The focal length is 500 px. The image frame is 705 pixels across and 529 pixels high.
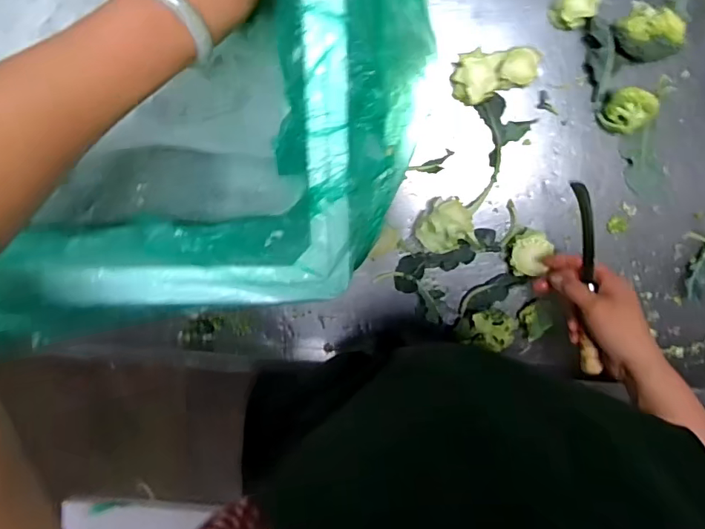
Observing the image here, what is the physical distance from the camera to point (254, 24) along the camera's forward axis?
18.36 inches

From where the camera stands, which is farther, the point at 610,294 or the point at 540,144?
the point at 540,144

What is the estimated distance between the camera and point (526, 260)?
585 mm

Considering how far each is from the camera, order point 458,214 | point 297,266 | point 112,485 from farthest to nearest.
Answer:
1. point 112,485
2. point 458,214
3. point 297,266

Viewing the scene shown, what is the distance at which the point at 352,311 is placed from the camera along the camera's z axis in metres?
0.660

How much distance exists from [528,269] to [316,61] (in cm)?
37.2

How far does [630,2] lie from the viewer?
0.546 meters

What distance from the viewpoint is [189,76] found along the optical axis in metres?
0.462

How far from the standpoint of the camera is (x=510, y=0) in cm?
55.5

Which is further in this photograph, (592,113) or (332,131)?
(592,113)

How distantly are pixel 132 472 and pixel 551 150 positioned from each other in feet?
5.165

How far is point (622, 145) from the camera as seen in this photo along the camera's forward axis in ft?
1.906

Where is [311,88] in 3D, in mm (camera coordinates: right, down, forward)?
(-29, -124, 338)

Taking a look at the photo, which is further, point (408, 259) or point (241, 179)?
point (408, 259)

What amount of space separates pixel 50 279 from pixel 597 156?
58.0 centimetres

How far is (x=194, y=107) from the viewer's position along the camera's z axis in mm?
479

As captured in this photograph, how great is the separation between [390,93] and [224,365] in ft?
1.289

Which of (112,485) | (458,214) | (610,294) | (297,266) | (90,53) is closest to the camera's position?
(90,53)

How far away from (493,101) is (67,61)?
1.440 feet

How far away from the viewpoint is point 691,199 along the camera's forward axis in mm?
597

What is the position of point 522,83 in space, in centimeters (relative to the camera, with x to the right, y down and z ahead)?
(19.5, -20.8, 54.7)

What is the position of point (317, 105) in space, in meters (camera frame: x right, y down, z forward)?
(-0.025, -0.112, 0.341)

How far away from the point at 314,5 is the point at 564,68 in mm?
375
